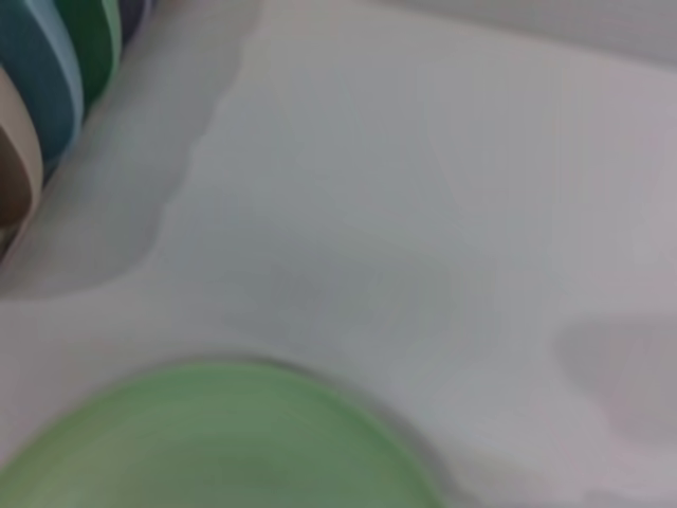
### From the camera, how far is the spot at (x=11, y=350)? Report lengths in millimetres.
The scene depth at the spot at (x=11, y=350) is 290mm.

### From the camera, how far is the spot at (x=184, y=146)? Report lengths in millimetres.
The scene depth at the spot at (x=184, y=146) is 336mm.

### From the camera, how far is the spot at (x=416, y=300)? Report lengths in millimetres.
The scene depth at the spot at (x=416, y=300) is 287mm.

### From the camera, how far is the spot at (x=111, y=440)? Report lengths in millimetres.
The scene depth at the spot at (x=111, y=440) is 264mm.

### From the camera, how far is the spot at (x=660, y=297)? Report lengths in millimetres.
The scene depth at the spot at (x=660, y=297) is 278mm.

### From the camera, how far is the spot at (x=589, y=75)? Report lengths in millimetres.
The scene depth at the spot at (x=589, y=75) is 337mm.

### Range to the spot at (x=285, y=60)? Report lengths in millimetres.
As far as I can tell, the spot at (x=285, y=60) is 359mm from the camera.

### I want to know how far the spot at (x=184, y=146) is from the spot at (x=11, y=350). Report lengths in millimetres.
The vector from the spot at (x=184, y=146) to the spot at (x=11, y=350) has a length of 128mm.

